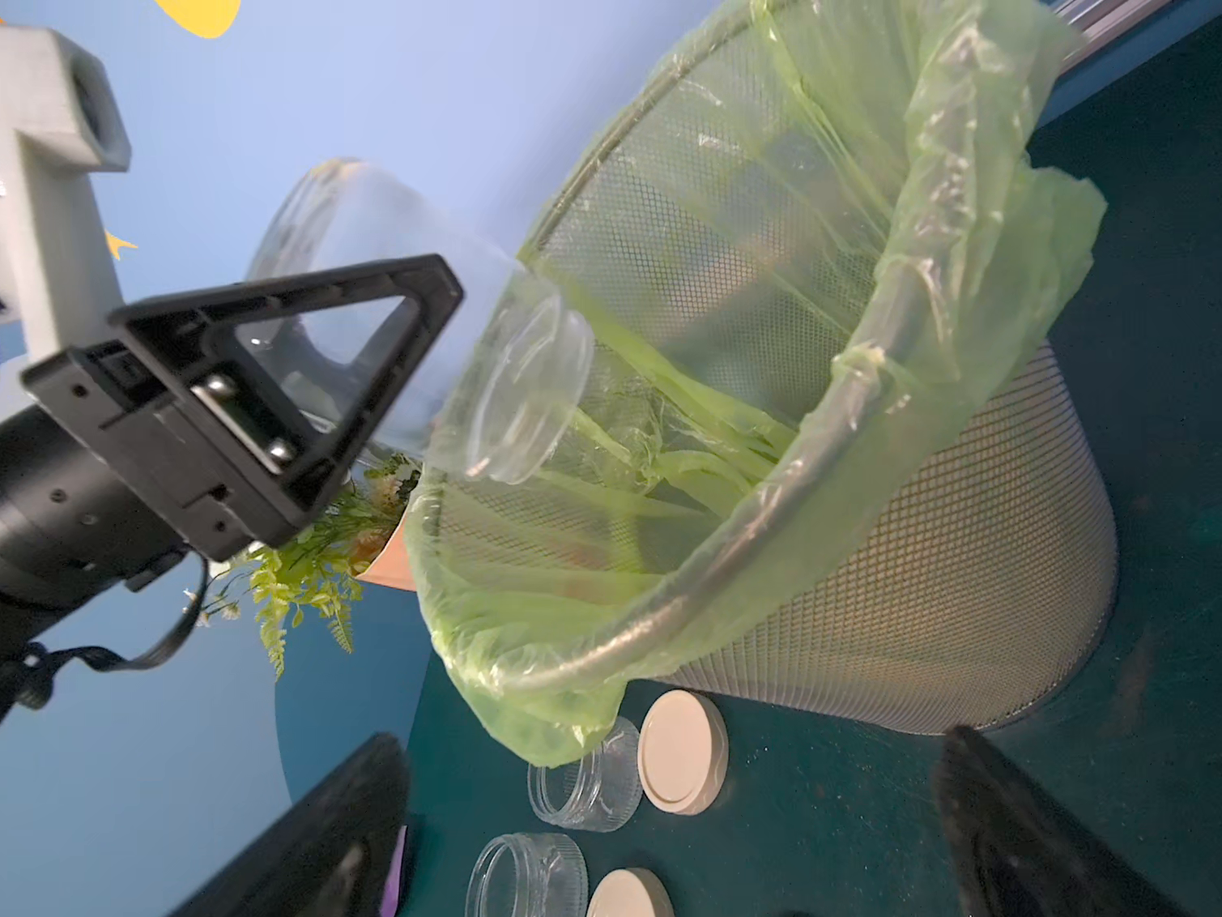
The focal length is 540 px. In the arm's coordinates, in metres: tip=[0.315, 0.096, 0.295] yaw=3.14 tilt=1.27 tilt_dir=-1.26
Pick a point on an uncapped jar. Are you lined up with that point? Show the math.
Uncapped jar: at (381, 243)
Going straight down, the gripper lands at: (1085, 868)
Error right in the image ≈ -0.056 m
Error up in the image ≈ 0.136 m
Image right, in the arm's axes = (cos(yaw), sin(yaw)) = (cos(3.14), sin(3.14)) = (-1.000, 0.002)
Image up, in the arm's axes = (-sin(yaw), cos(yaw)) = (-0.002, -1.000)
Move = error right × image right + error up × image up = -0.056 × (-1.000, 0.002) + 0.136 × (-0.002, -1.000) = (0.056, -0.136) m
Target = tip + move = (0.315, 0.096) + (0.056, -0.136) = (0.371, -0.040) m
Length of the move = √(0.056² + (-0.136)²) = 0.147 m
Lined up (within 0.02 m)? 0.147 ≥ 0.02, so no
